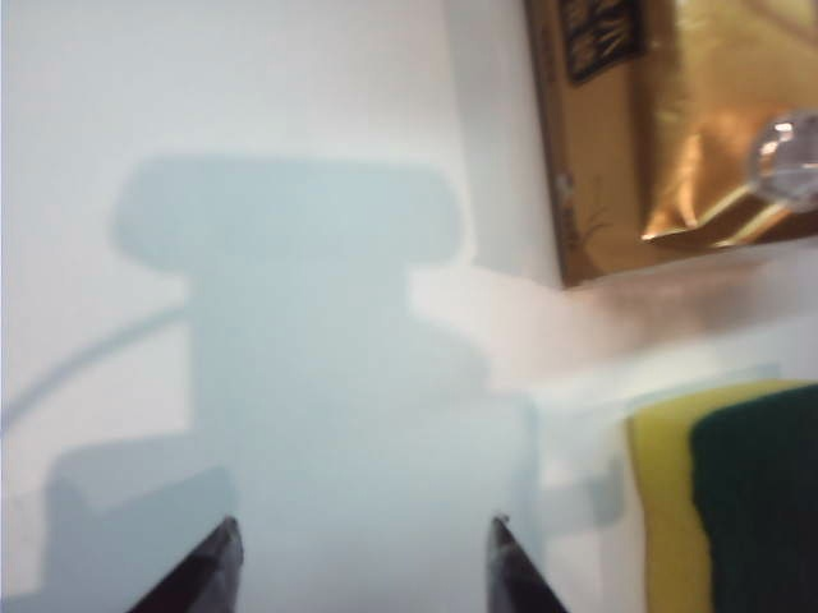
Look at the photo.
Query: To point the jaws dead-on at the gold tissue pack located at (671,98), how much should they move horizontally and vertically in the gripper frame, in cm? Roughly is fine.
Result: right by 7 cm; up by 6 cm
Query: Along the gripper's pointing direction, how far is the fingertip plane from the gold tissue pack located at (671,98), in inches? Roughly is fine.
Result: 3 in
